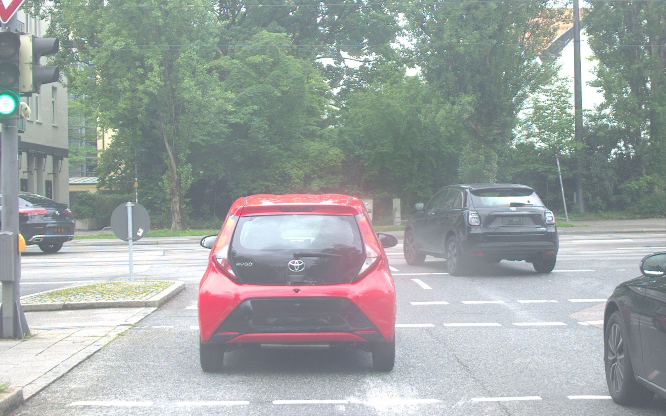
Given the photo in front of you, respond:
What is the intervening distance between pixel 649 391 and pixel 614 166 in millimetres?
43404

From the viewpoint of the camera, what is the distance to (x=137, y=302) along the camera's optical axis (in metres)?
15.0

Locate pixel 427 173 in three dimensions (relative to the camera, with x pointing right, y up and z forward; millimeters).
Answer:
(4037, 1246, 49577)

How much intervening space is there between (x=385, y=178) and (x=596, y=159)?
9.00m

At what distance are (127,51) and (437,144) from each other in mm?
14189

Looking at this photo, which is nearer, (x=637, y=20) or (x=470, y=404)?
(x=470, y=404)

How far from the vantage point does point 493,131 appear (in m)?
43.2

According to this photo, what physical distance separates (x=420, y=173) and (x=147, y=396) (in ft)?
136

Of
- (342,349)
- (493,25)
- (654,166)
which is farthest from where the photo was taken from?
(654,166)

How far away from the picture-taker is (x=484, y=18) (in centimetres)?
4339

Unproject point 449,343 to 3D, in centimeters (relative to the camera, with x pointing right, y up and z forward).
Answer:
(116, -136, 1166)

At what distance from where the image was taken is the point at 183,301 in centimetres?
1627

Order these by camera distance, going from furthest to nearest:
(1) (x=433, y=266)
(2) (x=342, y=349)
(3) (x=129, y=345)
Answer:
(1) (x=433, y=266) → (3) (x=129, y=345) → (2) (x=342, y=349)

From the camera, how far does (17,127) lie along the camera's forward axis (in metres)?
56.1

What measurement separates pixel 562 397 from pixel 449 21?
3328 centimetres

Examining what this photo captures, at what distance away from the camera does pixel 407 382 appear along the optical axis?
30.9 ft

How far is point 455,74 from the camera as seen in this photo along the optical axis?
41596 mm

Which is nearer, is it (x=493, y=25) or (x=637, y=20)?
(x=493, y=25)

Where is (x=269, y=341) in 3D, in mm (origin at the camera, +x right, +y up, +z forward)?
(-468, -1042, 9063)

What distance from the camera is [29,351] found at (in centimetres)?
1152

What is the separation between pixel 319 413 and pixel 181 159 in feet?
118

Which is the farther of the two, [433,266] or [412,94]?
[412,94]

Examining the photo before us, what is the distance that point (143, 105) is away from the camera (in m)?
42.7
